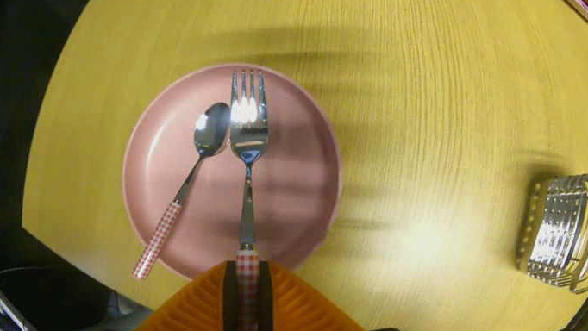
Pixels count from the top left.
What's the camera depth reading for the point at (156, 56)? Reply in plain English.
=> The camera is 0.284 m from the point at (156, 56).
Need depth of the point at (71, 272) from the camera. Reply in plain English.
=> 0.697 m from the camera.
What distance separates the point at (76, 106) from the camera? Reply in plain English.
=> It's roughly 0.301 m from the lens.
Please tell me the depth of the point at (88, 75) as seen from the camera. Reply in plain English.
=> 0.306 m or so.
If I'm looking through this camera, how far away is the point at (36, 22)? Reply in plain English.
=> Somewhere near 0.455 m.
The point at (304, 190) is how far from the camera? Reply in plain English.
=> It's 0.226 m away.
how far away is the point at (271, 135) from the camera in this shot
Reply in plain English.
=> Its depth is about 0.239 m.
